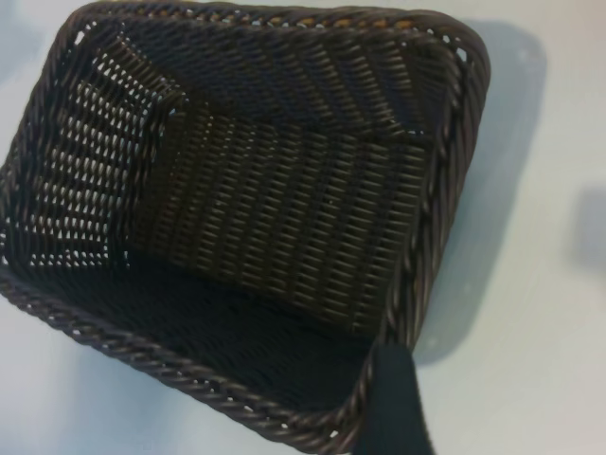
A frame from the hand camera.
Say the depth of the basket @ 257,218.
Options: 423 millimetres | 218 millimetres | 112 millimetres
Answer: 218 millimetres
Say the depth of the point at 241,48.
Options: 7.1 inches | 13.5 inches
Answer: 7.1 inches
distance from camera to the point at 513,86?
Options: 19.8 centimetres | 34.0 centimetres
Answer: 19.8 centimetres
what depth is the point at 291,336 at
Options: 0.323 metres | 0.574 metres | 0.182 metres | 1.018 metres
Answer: 0.182 metres
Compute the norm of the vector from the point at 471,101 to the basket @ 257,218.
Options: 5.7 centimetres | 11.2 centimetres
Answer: 11.2 centimetres
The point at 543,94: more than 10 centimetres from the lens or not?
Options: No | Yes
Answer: Yes
